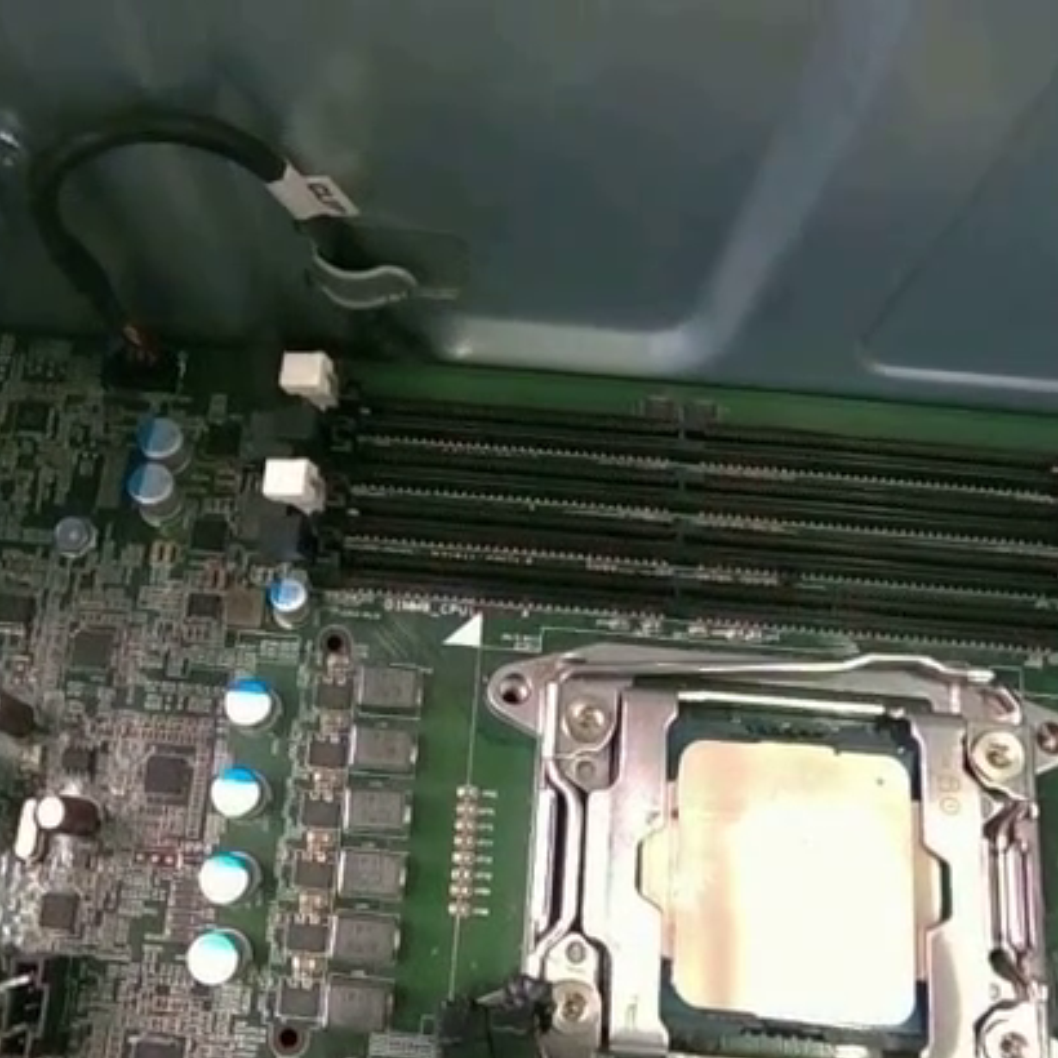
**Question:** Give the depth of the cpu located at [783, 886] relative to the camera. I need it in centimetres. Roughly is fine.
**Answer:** Maybe 17 cm.

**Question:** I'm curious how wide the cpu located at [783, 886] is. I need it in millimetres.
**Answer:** I'd put it at 45 mm.

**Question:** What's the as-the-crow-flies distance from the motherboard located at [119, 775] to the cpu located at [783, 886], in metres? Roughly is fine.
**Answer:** Somewhere around 0.11 m.

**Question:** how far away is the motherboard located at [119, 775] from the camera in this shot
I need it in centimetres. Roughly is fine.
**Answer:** 18 cm or so.

